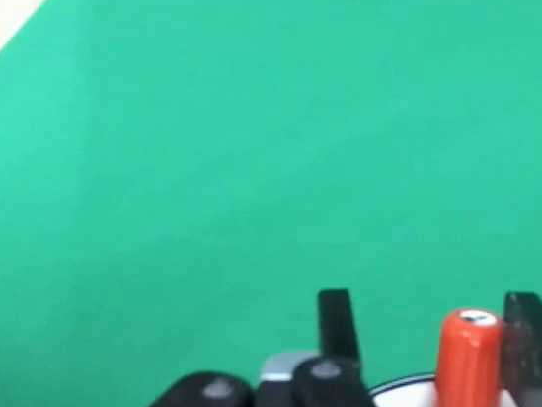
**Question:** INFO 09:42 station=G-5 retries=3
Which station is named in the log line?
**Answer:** G-5

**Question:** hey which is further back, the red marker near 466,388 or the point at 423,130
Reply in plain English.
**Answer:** The point at 423,130 is farther.

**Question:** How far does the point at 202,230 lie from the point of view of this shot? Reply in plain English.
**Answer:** Estimated at 34.8 cm.

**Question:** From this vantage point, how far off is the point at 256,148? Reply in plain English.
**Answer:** I'd say 37.2 cm.

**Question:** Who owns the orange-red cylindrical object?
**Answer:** Can't tell from the photo.

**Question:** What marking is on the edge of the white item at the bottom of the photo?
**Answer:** A thin dark line runs along its rim.

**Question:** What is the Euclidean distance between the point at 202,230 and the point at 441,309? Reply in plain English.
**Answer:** ~12.0 cm

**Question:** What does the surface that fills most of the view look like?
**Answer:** It is a plain, flat green surface.

